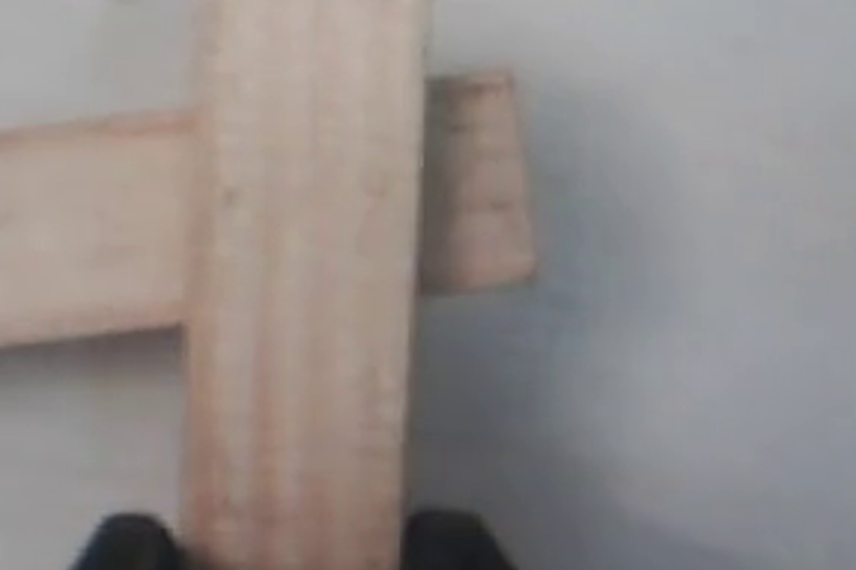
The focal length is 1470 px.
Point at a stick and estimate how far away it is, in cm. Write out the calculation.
Pixel: (308, 165)
Edges: (187, 489), (401, 499)
Size in the image = sqrt((401 - 187)^2 + (499 - 489)^2) = 214 px
Real size: about 1.5 cm
Depth = focal length * real size / size in the image = 1470 * 1.5 / 214 = 10.3 cm
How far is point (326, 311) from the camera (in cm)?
10.0
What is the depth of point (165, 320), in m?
0.110
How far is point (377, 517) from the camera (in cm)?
10.2
